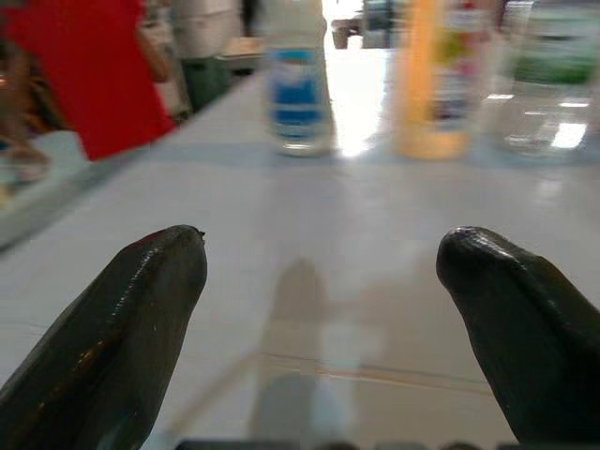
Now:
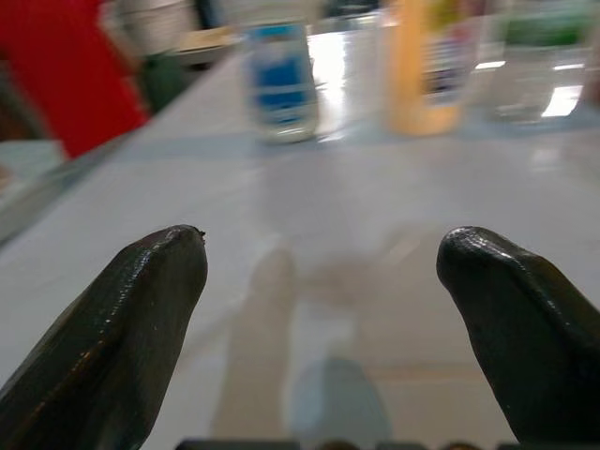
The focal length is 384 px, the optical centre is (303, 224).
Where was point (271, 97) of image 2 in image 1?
[287, 113]
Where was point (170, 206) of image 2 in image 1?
[184, 207]
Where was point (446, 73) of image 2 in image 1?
[451, 103]
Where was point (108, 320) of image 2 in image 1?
on the gripper
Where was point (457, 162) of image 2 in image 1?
[455, 189]
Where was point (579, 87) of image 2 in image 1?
[583, 125]
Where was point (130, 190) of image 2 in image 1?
[153, 189]
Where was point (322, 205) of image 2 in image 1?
[319, 219]
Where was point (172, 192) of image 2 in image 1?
[188, 194]
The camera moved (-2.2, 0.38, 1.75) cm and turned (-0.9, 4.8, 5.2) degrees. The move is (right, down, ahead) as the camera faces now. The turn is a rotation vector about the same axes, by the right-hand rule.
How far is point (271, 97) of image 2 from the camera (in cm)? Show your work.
Match in image 1: (287, 113)
Lens distortion: small
Corrected for the turn = (287, 113) rotated by (0.9, -4.8, -5.2) degrees = (244, 109)
Shift in x = 244 - 271 = -27 px
Pixels from centre = 244 - 303 = -59 px
Depth = (focal length * move right - pixels from centre * move ahead) / shift = (384 * (-2.2) - (-59) * 1.75) / (-27) = (-844.8 - (-103.25)) / (-27) = -741.55 / (-27) = 27.5 cm
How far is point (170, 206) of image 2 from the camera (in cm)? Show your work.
Match in image 1: (184, 207)
Lens distortion: small
Corrected for the turn = (184, 207) rotated by (0.9, -4.8, -5.2) degrees = (146, 213)
Shift in x = 146 - 170 = -24 px
Pixels from centre = 146 - 303 = -157 px
Depth = (focal length * move right - pixels from centre * move ahead) / shift = (384 * (-2.2) - (-157) * 1.75) / (-24) = (-844.8 - (-274.75)) / (-24) = -570.05 / (-24) = 23.8 cm
